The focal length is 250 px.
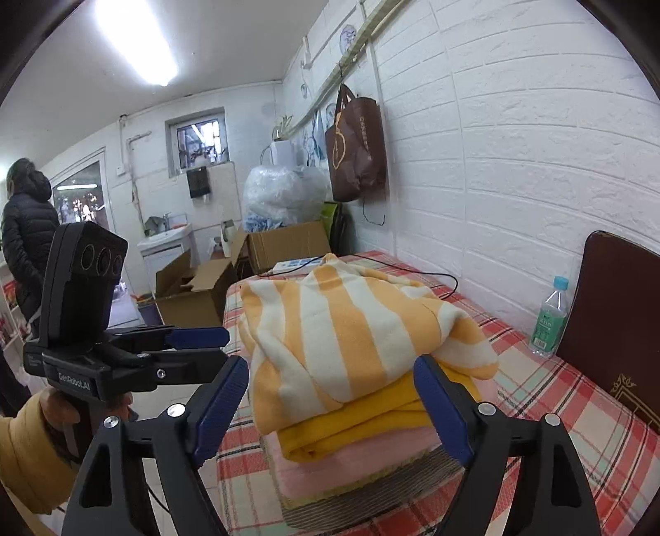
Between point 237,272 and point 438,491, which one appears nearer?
point 438,491

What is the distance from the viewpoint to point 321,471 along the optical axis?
0.536ft

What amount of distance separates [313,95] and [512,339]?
150.6 centimetres

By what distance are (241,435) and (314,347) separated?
0.242 meters

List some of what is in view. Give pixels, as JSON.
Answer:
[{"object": "headboard", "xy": [619, 322]}, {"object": "water bottle", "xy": [551, 318]}]

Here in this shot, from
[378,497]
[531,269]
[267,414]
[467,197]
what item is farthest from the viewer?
[467,197]

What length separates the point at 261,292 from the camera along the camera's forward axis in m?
0.247

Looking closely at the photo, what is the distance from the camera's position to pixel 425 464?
0.703ft

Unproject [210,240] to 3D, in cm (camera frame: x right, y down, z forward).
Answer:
(-103.4, -41.4, 203.0)

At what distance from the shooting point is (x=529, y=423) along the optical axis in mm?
62

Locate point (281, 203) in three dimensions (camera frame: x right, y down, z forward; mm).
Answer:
(-216, -374, 1078)

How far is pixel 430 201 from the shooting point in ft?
2.122

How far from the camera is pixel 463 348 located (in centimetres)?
18.1

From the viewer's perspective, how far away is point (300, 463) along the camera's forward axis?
0.534 feet

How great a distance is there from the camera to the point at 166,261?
5.466 ft

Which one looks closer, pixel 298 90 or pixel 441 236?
pixel 441 236

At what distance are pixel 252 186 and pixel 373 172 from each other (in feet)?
2.111

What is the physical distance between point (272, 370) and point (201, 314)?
1029 millimetres
